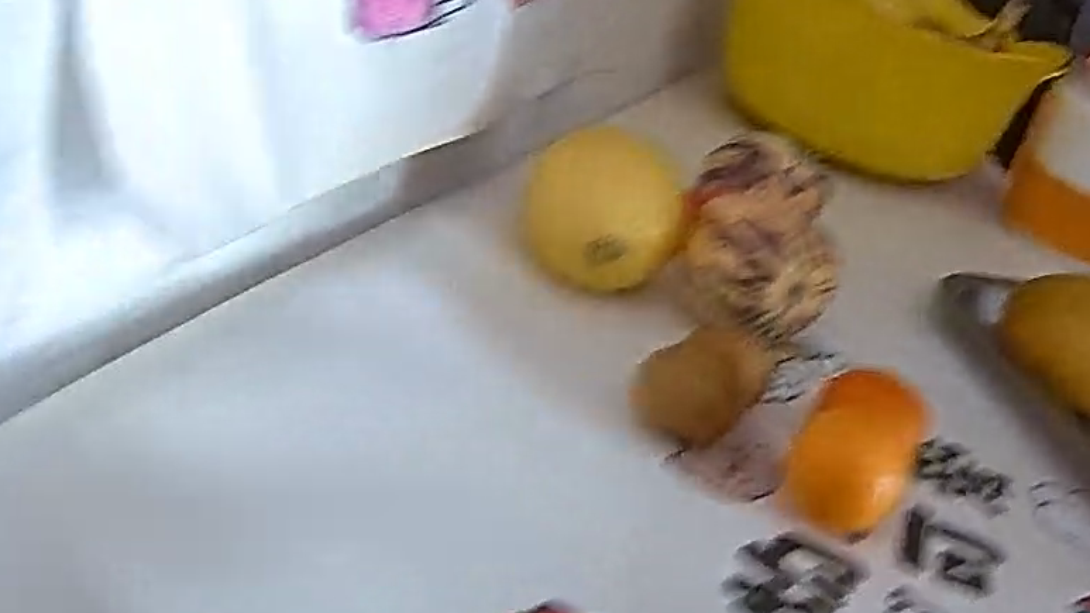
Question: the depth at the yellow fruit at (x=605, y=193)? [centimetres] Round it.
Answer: 33

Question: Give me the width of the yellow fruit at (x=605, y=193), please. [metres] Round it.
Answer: 0.05

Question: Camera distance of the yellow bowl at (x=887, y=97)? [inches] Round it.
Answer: 20

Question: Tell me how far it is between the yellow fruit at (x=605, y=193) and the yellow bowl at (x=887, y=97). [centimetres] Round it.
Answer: 25

